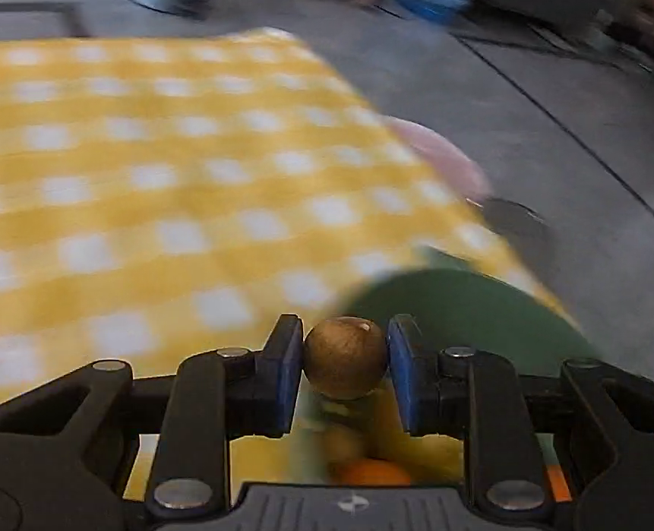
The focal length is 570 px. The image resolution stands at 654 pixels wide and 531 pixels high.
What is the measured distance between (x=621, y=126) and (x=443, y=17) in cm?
98.5

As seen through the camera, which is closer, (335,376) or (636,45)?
(335,376)

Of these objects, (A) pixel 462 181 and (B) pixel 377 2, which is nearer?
(A) pixel 462 181

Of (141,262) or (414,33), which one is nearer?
(141,262)

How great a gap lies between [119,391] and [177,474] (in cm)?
2.8

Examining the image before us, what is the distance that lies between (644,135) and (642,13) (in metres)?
2.197

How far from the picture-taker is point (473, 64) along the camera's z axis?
2.055 metres

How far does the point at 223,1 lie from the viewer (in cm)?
160.5

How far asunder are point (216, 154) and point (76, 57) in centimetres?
16.3

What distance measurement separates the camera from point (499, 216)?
0.810 m

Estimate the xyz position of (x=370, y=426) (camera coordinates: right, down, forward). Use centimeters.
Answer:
(2.0, 7.8, 26.5)

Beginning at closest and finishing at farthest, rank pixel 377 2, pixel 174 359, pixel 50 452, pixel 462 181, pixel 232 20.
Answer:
pixel 50 452
pixel 174 359
pixel 462 181
pixel 232 20
pixel 377 2

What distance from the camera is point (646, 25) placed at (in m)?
3.784

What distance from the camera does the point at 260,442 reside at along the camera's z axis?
0.271 m

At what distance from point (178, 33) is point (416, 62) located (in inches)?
33.28

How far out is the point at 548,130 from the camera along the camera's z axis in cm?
188.4

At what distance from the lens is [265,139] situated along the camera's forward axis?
0.448 meters

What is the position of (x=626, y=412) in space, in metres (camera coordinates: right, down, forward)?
(0.051, 0.027, 0.086)

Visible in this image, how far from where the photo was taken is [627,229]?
1.600m

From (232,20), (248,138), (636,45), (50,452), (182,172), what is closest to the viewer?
(50,452)

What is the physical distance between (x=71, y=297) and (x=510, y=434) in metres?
0.264

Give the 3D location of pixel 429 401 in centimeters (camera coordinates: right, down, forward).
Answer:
(1.8, 2.5, 9.8)

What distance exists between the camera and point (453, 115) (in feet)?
5.361
